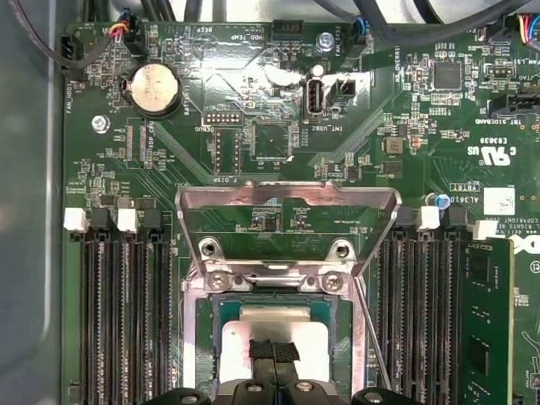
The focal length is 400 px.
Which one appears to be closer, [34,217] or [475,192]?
[34,217]

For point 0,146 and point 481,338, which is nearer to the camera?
point 0,146

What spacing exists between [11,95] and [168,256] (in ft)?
0.27

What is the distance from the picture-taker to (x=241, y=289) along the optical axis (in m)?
0.16

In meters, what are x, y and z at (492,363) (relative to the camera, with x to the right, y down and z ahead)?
(0.080, 0.058, 0.145)

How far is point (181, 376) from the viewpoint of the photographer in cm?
16.4

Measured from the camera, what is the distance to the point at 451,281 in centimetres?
16.7

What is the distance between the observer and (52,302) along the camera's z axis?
15.9 centimetres

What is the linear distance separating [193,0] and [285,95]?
2.54 inches

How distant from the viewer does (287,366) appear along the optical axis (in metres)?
0.14

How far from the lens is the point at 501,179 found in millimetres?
172

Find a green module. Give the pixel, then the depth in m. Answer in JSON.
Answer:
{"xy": [487, 334], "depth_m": 0.148}

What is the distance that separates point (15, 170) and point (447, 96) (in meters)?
0.17

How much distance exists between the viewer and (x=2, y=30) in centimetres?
12.9

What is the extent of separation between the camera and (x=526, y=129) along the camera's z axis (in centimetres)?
17.3

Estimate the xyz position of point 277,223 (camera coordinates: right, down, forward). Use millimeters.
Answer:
(3, 9, 168)

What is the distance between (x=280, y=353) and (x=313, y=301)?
2.7 centimetres

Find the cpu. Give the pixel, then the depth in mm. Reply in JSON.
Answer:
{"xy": [236, 348], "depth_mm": 158}
